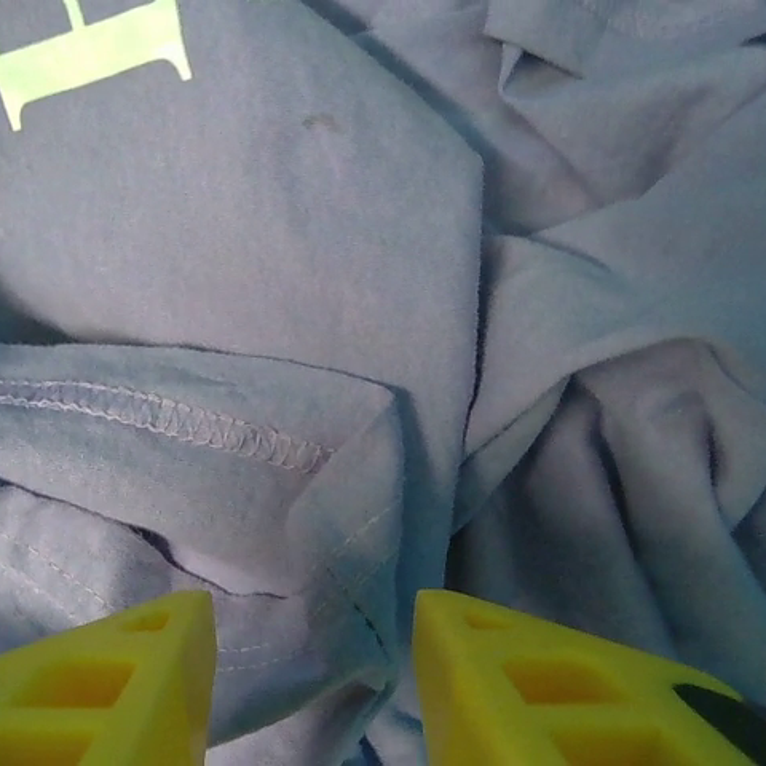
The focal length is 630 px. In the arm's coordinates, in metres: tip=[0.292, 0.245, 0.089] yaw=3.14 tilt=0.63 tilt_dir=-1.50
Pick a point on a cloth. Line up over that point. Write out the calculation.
Cloth: pixel (324, 286)
Spot straight below the gripper: (317, 603)
Gap right in the image ≈ 0.002 m
Gap up in the image ≈ 0.060 m
Image right, in the arm's axes = (cos(yaw), sin(yaw)) = (cos(3.14), sin(3.14)) = (-1.000, 0.002)
Image up, in the arm's axes = (-sin(yaw), cos(yaw)) = (-0.002, -1.000)
Move = gap right × image right + gap up × image up = 0.002 × (-1.000, 0.002) + 0.060 × (-0.002, -1.000) = (-0.002, -0.060) m
New position = tip + move = (0.292, 0.245) + (-0.002, -0.060) = (0.290, 0.185) m
Distance to move = √((-0.002)² + (-0.060)²) = 0.060 m
Already lined up (within 0.02 m)? 0.060 ≥ 0.02, so no
